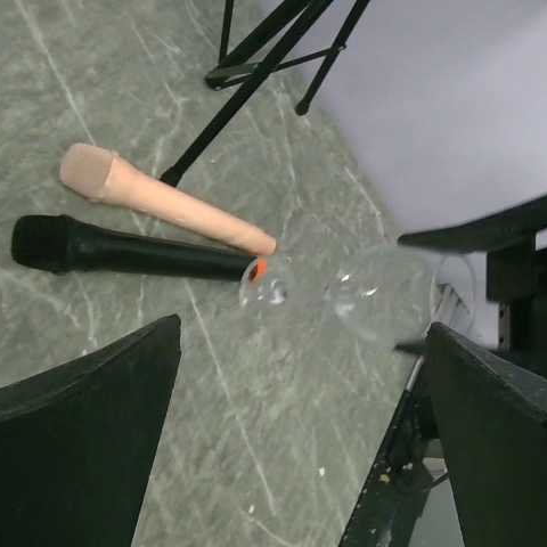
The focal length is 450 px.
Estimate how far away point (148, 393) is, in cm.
12.2
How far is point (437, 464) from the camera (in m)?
0.685
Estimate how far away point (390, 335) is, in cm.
31.3
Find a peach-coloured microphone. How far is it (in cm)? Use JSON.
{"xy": [95, 171], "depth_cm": 38.0}
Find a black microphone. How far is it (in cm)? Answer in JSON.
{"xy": [59, 245], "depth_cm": 34.4}
